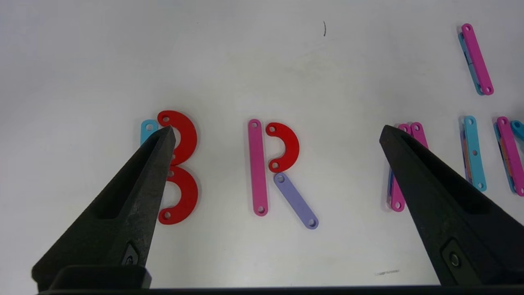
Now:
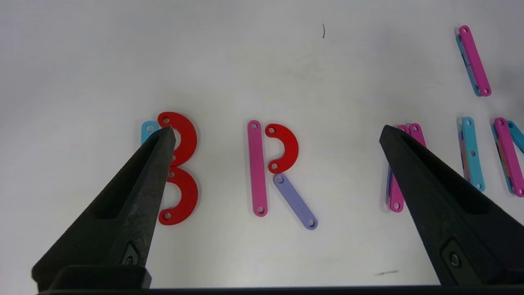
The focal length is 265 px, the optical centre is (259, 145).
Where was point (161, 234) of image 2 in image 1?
[161, 233]
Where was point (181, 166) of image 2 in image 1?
[180, 165]
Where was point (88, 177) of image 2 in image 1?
[88, 176]
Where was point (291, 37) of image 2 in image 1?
[292, 35]
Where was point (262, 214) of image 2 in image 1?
[262, 213]
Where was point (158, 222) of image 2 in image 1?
[158, 221]
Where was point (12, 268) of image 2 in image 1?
[12, 267]
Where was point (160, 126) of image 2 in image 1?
[160, 125]
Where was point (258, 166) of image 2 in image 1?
[259, 165]
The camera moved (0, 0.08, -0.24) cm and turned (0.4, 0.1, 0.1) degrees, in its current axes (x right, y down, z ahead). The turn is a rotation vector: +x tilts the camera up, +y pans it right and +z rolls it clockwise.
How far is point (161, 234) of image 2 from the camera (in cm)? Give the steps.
In image 1: (161, 233)
Lens distortion: small
Corrected for the turn = (161, 233) rotated by (-0.4, -0.1, -0.1) degrees = (160, 235)
Parallax in x = 160 - 161 = -1 px, too small to triangulate
Depth by eye ≈ 32.3 cm
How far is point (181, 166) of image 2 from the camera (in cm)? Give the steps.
In image 1: (180, 165)
Lens distortion: small
Corrected for the turn = (180, 165) rotated by (-0.4, -0.1, -0.1) degrees = (179, 167)
Parallax in x = 179 - 181 = -2 px, too small to triangulate
Depth by eye ≈ 34.2 cm
